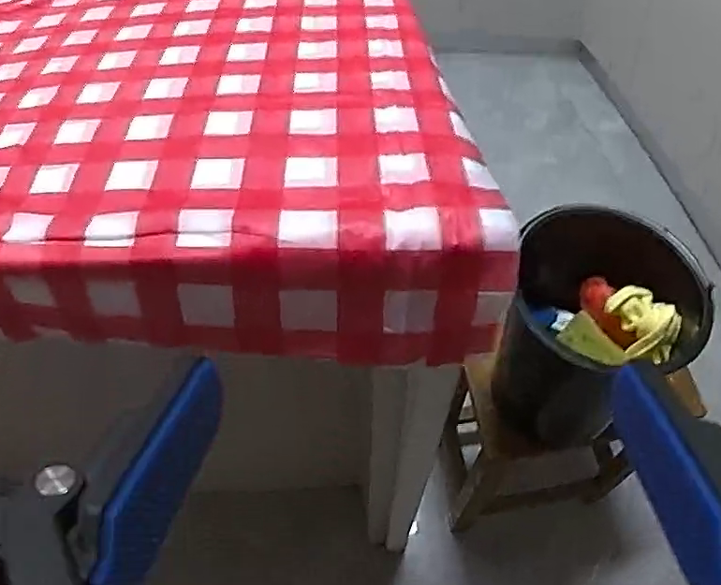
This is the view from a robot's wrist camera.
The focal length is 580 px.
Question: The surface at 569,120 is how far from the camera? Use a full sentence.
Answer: The surface at 569,120 has a depth from the camera of 74.0 inches.

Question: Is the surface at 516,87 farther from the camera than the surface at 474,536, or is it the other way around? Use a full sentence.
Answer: For the surface at 516,87 versus the surface at 474,536, the deeper object is the surface at 516,87.

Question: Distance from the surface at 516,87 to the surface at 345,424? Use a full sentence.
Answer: In the real scene, the surface at 345,424 and the surface at 516,87 are separated by 62.9 inches, point to point.

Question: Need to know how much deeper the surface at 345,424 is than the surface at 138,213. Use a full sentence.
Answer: The surface at 345,424 sits deeper in the scene than the surface at 138,213, by 20.7 inches.

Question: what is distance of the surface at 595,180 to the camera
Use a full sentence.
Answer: The camera depth at the surface at 595,180 is 66.6 inches.

